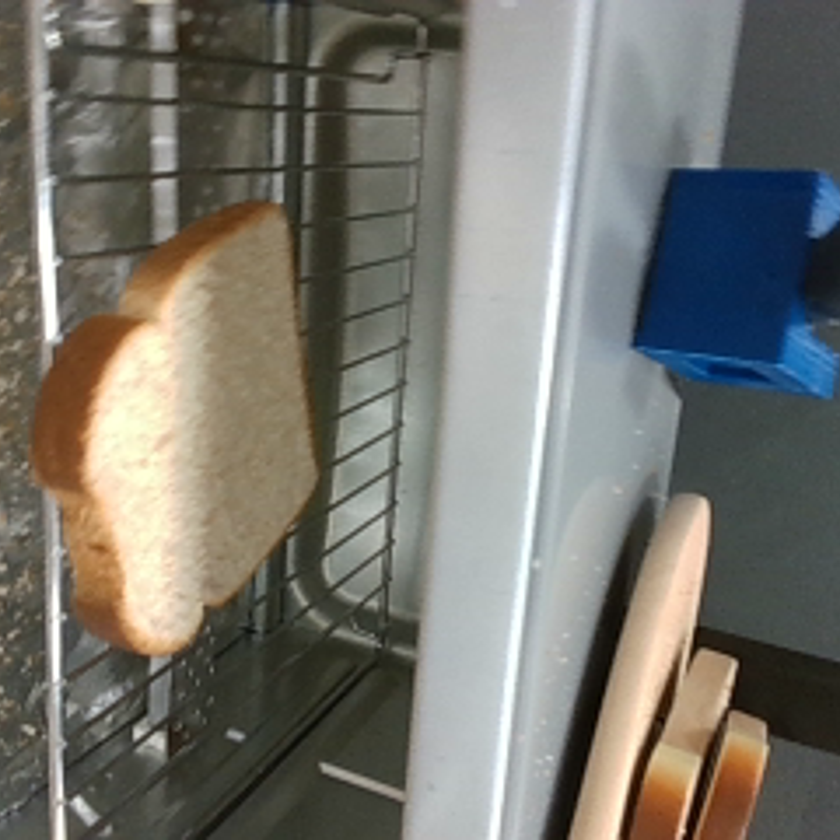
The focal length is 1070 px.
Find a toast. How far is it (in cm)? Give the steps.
Location: (180, 421)
Opposite edges: (150, 255), (194, 637)
Size in pixels = sqrt((194 - 150)^2 + (637 - 255)^2) = 385 px
Physical size ≈ 10.7 cm
Distance = focal length * physical size / size in pixels = 1070 * 10.7 / 385 = 29.7 cm
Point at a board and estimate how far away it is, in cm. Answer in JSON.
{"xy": [652, 684], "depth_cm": 30.8}
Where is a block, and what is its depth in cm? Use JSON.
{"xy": [740, 274], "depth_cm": 27.5}
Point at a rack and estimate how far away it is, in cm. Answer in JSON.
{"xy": [372, 316], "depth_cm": 45.7}
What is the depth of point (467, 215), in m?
0.220
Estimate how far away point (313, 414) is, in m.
0.474
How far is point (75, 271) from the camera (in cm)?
34.7
